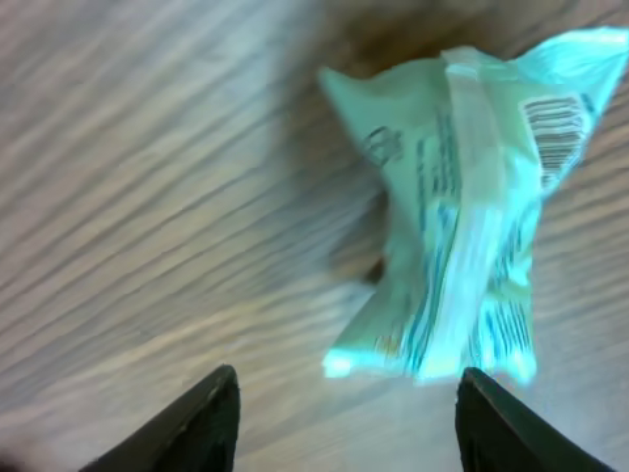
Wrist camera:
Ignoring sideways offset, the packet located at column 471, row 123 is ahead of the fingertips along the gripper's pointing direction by 4 centimetres.
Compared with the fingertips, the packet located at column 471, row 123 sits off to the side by 3 centimetres to the right.
